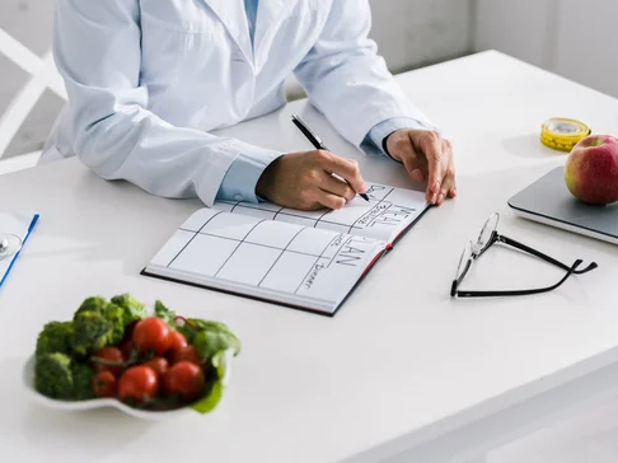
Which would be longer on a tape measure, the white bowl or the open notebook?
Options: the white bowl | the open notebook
the open notebook
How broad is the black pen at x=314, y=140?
0.01 m.
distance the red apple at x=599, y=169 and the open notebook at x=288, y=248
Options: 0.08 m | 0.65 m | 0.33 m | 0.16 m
0.33 m
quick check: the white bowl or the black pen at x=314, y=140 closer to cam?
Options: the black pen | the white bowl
the white bowl
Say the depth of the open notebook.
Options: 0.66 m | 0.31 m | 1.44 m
1.44 m
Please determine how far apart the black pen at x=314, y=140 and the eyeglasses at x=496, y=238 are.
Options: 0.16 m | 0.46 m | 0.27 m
0.27 m
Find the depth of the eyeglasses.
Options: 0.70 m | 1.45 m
1.45 m
